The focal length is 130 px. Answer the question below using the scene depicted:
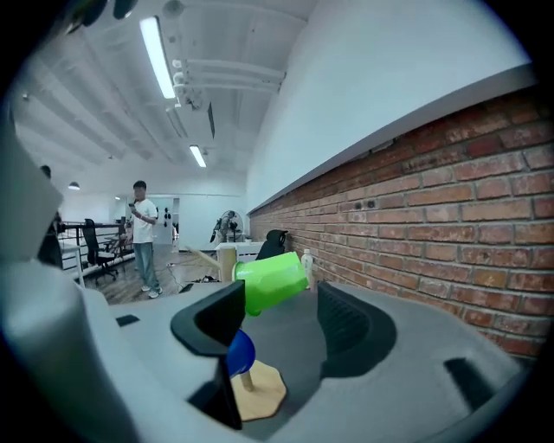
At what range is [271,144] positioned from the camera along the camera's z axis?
1584 mm

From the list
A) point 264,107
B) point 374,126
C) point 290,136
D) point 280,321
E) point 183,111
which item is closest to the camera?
point 374,126

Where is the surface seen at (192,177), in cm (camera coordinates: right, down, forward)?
(-326.2, -150.6, 434.7)

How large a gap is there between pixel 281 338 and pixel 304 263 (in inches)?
15.88

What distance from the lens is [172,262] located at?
2972mm

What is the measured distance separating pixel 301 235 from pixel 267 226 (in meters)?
1.179

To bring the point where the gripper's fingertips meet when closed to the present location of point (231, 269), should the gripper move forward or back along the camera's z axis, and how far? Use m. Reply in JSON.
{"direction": "forward", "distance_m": 0.048}

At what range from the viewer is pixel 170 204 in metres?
4.593

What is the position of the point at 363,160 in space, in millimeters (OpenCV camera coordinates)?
(407, -273, 533)

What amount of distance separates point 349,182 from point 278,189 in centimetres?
77.3

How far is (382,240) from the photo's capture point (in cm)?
45.4

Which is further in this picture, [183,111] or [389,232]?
[183,111]

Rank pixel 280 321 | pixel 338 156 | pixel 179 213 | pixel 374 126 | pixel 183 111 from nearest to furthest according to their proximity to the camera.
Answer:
pixel 374 126 < pixel 280 321 < pixel 338 156 < pixel 183 111 < pixel 179 213

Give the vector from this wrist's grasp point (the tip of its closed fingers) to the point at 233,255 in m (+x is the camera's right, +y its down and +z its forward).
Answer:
(-0.051, -0.004, 0.053)

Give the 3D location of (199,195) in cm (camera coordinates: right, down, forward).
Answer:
(-294.7, -79.9, 442.6)

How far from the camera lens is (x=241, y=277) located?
0.417ft

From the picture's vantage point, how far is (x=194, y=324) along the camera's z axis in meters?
0.040

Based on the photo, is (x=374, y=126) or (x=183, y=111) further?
(x=183, y=111)

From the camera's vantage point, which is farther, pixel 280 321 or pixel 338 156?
pixel 338 156

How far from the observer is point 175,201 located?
14.728ft

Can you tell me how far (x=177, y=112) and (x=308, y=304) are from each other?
2.821m

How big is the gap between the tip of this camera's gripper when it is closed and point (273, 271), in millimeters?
30

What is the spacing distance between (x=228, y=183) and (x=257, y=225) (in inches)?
99.79

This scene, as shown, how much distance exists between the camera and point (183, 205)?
4.250 metres

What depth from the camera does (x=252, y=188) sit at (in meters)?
3.103

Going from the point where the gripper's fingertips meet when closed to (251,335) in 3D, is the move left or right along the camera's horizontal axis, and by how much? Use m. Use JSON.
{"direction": "left", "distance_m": 0.082}

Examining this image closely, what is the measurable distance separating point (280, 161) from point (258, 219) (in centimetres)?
204.4
